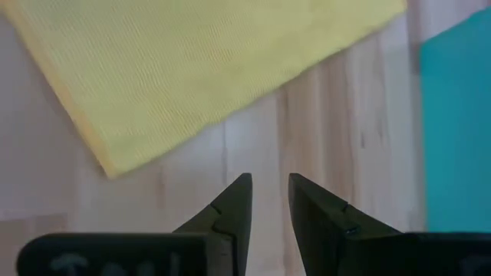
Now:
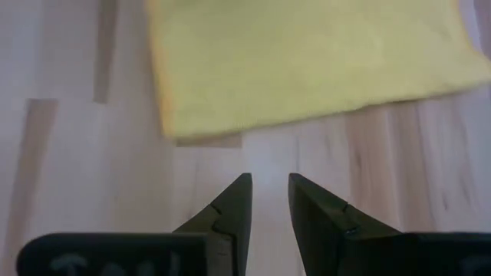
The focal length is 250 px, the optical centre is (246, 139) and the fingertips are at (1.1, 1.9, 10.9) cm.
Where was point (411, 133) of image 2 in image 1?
[338, 81]
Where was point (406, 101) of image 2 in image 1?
[334, 54]
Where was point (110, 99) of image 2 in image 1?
out of view
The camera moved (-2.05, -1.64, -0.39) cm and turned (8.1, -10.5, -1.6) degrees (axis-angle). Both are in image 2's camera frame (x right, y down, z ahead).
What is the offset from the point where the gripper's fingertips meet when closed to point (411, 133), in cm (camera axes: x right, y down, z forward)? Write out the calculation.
In image 1: (338, 81)
Lens distortion: small, but the parallax is too slight for a reliable depth
Estimated depth: about 22.1 cm
Right of the camera: about 14.8 cm
Down from the camera: about -0.6 cm
From the fingertips = (right, down, depth) - fingertips = (14.8, -0.6, 22.1) - (1.1, 1.9, 10.9) = (13.7, -2.5, 11.2) cm
Would closing now pinch that exact spot? no
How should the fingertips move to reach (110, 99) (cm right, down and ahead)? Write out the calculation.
In image 1: out of view, so can't triangulate
Estimated depth: about 16.3 cm
Right of the camera = (x - centre x) * depth / focal length = (110 - 246) * 16.3 / 250 = -8.9 cm
Down from the camera = (y - centre y) * depth / focal length = (99 - 139) * 16.3 / 250 = -2.6 cm
From the fingertips = (right, down, depth) - fingertips = (-8.9, -2.6, 16.3) - (1.1, 1.9, 10.9) = (-10.0, -4.5, 5.4) cm
Would closing now pinch that exact spot? no
